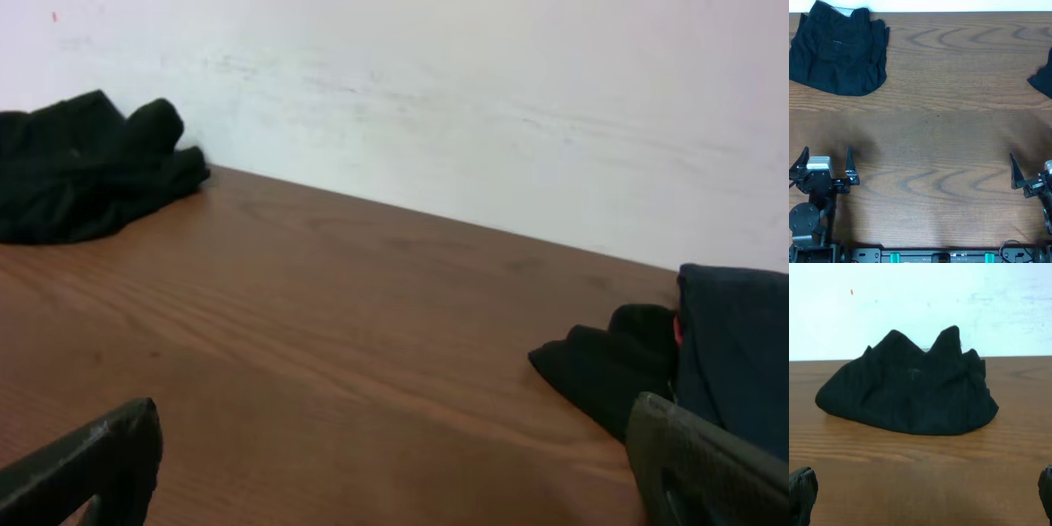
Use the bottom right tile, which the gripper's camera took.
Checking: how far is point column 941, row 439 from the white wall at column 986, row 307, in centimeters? 35.7 cm or so.
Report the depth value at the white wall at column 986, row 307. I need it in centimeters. It's roughly 55.1 cm from the lens.
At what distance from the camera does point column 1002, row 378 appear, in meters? Its depth is about 0.508 m.
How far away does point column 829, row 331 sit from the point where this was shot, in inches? Its depth is about 23.7 in.
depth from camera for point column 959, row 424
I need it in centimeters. It's roughly 35.3 cm from the lens.
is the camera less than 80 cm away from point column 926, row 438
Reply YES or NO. YES.
